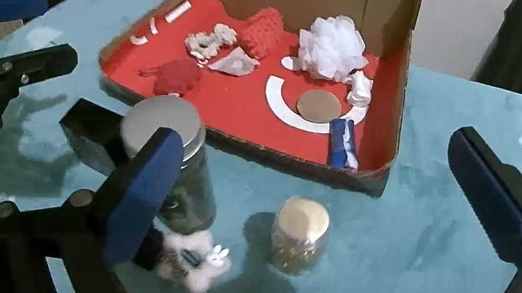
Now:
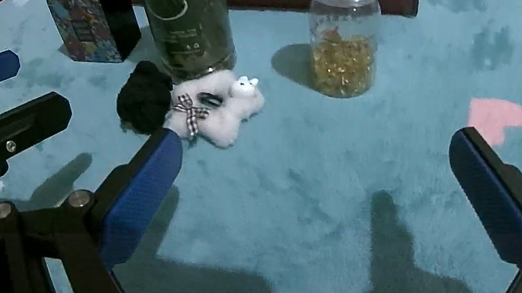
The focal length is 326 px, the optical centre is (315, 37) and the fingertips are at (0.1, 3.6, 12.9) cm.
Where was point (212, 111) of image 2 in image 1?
[191, 270]
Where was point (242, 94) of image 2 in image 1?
[214, 265]
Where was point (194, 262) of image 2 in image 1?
out of view
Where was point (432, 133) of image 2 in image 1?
out of view
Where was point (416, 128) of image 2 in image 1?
out of view
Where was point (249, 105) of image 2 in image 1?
[218, 272]
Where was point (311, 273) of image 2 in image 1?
out of view
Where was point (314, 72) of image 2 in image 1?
[272, 252]
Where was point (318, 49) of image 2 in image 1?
[278, 242]
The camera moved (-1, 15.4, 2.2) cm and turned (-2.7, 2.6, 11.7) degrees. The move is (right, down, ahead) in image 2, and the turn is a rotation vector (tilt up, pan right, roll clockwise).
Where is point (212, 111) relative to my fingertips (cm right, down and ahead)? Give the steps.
Match in image 1: (191, 270)
Lens distortion: too large to triangulate
Depth by eye ≈ 18.2 cm
Right of the camera ≈ -6.1 cm
Down from the camera ≈ 4.4 cm
Offset = (right, down, depth) - fingertips = (-6.1, 4.4, 18.2) - (0.1, 3.6, 12.9) = (-6.2, 0.8, 5.3) cm
Would closing now pinch that exact spot? no
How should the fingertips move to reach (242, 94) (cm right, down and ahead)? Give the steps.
Match in image 1: (214, 265)
Lens distortion: too large to triangulate
Depth by eye ≈ 18.9 cm
Right of the camera = (x - centre x) × depth / focal length = (242 - 315) × 18.9 / 326 = -4.2 cm
Down from the camera = (y - centre y) × depth / focal length = (94 - 37) × 18.9 / 326 = 3.3 cm
Offset = (right, down, depth) - fingertips = (-4.2, 3.3, 18.9) - (0.1, 3.6, 12.9) = (-4.3, -0.3, 6.0) cm
Would closing now pinch that exact spot? no
